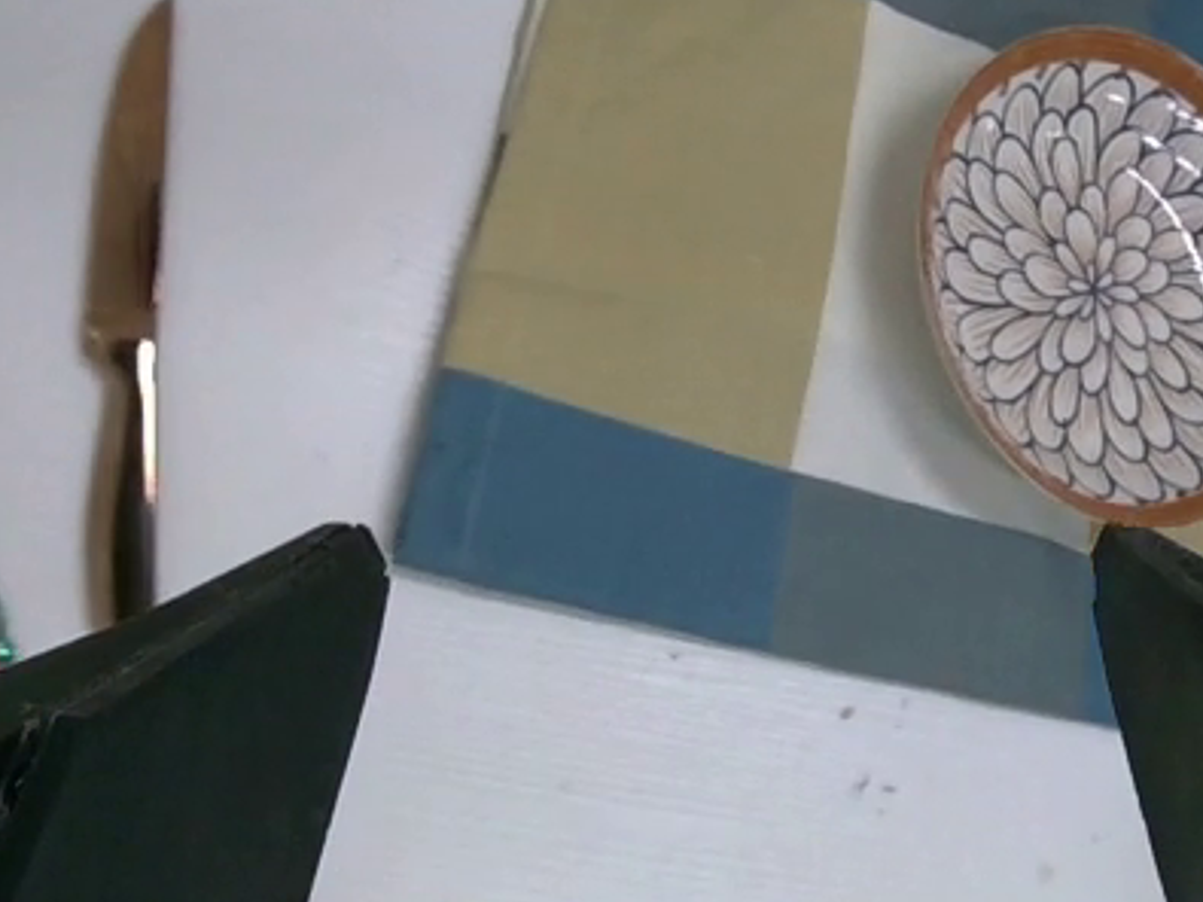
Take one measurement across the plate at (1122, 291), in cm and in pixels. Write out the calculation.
Physical span ≈ 20.3 cm
Opposite edges: (1059, 33), (1182, 523)
Apparent span = √((1182 − 1059)² + (523 − 33)²) = 505 px
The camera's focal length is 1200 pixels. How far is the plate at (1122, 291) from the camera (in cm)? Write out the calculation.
Distance from the camera = focal length × physical span / apparent span = 1200 × 20.3 / 505 = 48.2 cm
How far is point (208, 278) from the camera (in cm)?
36.7
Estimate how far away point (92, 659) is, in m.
0.098
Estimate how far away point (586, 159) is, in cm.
41.9
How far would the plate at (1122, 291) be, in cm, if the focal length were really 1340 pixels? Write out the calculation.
Distance from the camera = focal length × physical span / apparent span = 1340 × 20.3 / 505 = 53.9 cm
